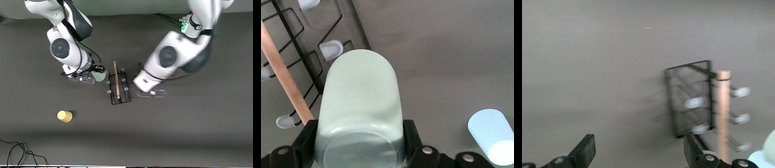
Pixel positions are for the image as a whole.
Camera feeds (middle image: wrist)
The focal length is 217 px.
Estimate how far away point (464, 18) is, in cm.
37.1
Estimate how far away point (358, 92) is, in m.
0.14
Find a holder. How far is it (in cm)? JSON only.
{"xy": [310, 36], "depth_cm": 40.1}
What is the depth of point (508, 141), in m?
0.36
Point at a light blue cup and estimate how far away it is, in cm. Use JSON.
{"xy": [494, 137], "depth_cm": 37.6}
